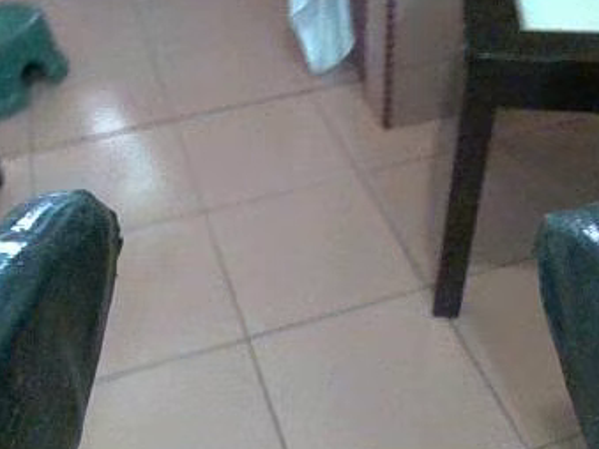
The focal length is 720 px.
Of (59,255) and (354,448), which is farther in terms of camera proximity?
(354,448)

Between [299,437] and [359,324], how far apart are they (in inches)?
7.30

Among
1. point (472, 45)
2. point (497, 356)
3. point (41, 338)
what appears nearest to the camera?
point (41, 338)

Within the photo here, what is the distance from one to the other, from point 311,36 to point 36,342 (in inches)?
53.02

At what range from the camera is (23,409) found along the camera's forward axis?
0.069 metres

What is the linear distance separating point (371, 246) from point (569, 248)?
39.71 inches

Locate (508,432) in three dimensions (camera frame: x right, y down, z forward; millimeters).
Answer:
(252, 250, 874)

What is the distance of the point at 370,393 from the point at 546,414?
21.7 centimetres

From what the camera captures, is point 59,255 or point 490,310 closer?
point 59,255

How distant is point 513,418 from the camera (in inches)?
34.88

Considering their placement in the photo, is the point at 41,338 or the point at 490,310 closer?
the point at 41,338

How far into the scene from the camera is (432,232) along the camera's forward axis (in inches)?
43.77

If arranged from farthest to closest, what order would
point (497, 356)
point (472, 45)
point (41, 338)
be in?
1. point (497, 356)
2. point (472, 45)
3. point (41, 338)

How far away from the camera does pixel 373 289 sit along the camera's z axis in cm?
103.7

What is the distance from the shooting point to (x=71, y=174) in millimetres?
1258

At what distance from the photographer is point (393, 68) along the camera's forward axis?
1225 mm

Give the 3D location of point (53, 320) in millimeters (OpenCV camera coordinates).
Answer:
(-26, 10, 76)

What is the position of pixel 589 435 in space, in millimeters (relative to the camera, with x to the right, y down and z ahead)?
(36, 26, 90)

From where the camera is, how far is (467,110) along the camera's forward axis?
0.774m

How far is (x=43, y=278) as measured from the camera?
7.5cm

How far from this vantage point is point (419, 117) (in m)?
1.309

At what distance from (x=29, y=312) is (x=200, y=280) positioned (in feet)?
3.297

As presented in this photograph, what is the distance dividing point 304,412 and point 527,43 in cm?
50.8
